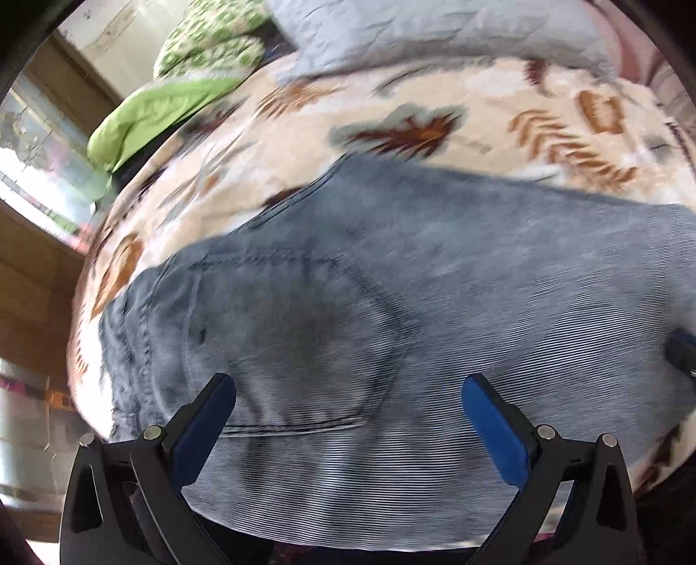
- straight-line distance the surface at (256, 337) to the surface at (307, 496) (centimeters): 9.1
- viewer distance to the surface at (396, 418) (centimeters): 12.1
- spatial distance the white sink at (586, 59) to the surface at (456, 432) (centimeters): not in the image
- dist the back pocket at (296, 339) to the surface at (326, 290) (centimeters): 3.3
